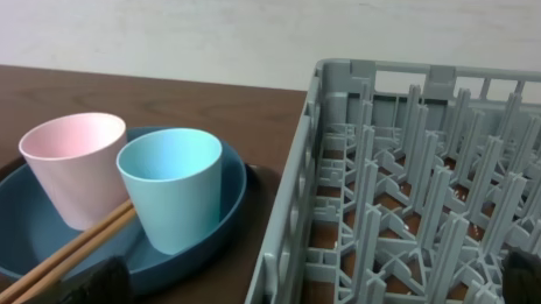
I want to know how far the pink cup located at x=85, y=140 is from the camera. Measure in cm.
32.9 cm
gripper has to go left to reach the pink cup located at x=85, y=140?
yes
Which way is the light-blue cup located at x=168, y=162 from the fingertips, left or right, and how far (cm)?
11.8 cm left
The dark-blue plate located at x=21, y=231 sits on which side of the fingers, left or right?
left
How far does the arm still need to advance before the fingertips are even with the dark-blue plate (cm)?
17.5 cm
